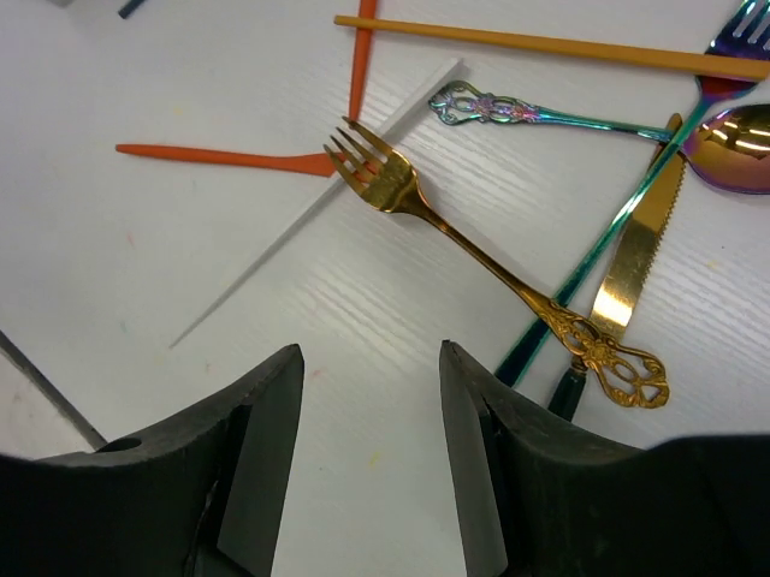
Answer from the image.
Would you say the flat orange knife at pixel (229, 156) is less than 0.4 m from the gripper's fingertips? (Y/N)
Y
From the tips of the fingers, how far forward along the approach axis is the ornate gold metal fork at pixel (481, 259), in meters?
0.072
Which is closer to the gripper's fingertips, the gold serrated knife at pixel (638, 253) or the iridescent spoon bowl at pixel (740, 132)?
gold serrated knife
how far left-right is the ornate gold metal fork at pixel (481, 259) relative to the hand
Give it in meters. Positive means right.
0.049
Can you tell which is nearer the fingertips, the orange-yellow chopstick at pixel (542, 45) or the long white stick at pixel (313, 210)?
long white stick
Need depth of the small iridescent ornate handle at pixel (529, 112) from the camera. Give it in meters.
0.212
The distance from the gripper fingertips to the teal iridescent fork at pixel (626, 216) is what, in meters?
0.128
